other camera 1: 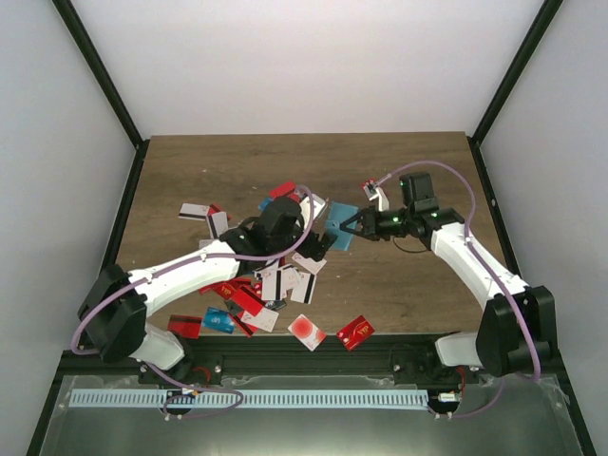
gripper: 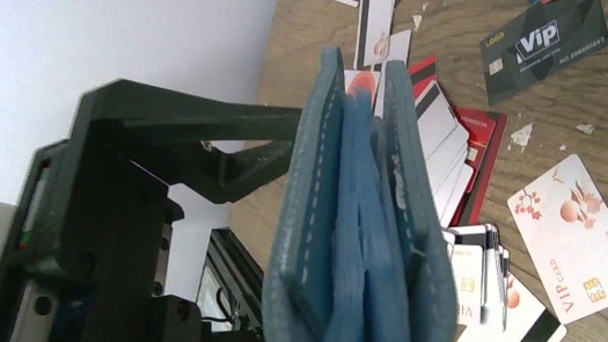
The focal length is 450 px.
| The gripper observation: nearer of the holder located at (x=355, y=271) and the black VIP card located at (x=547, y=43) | the holder |
